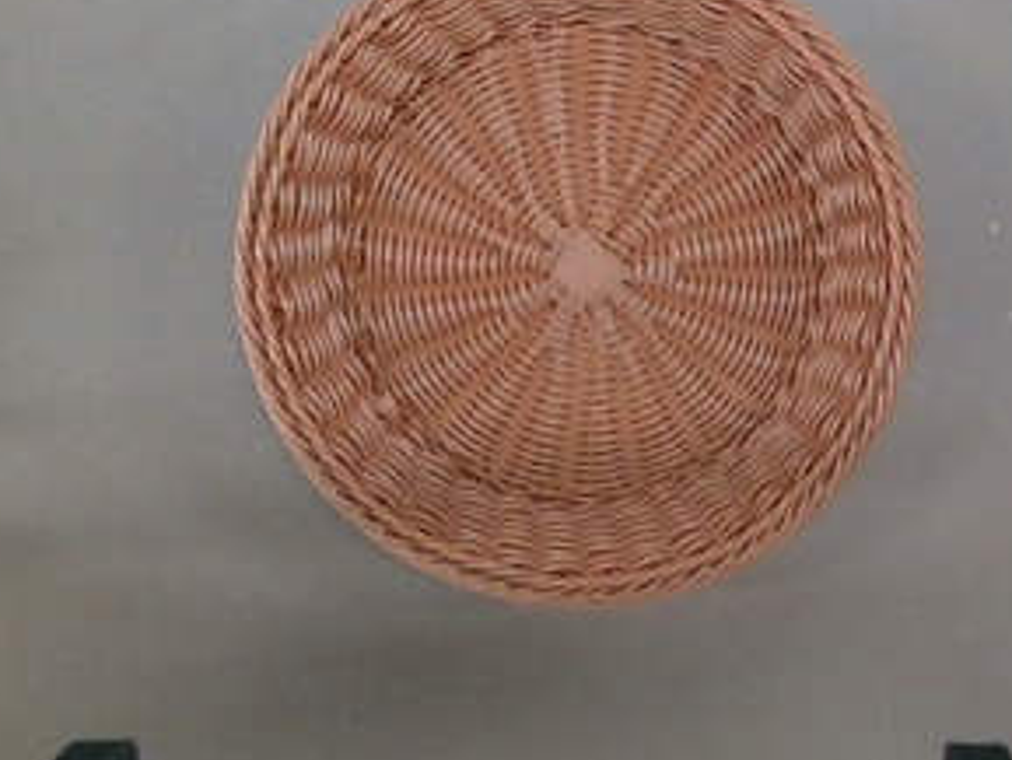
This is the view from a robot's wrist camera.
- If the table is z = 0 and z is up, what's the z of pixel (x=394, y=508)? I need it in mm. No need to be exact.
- approx. 49 mm
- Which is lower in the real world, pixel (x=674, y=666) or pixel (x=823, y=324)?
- pixel (x=674, y=666)
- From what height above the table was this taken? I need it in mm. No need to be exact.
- approx. 636 mm
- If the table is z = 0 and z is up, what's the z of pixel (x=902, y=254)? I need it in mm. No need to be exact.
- approx. 59 mm
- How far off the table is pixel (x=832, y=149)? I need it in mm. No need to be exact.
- approx. 37 mm
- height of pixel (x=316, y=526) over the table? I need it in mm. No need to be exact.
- approx. 0 mm
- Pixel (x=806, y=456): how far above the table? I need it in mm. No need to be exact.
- approx. 45 mm
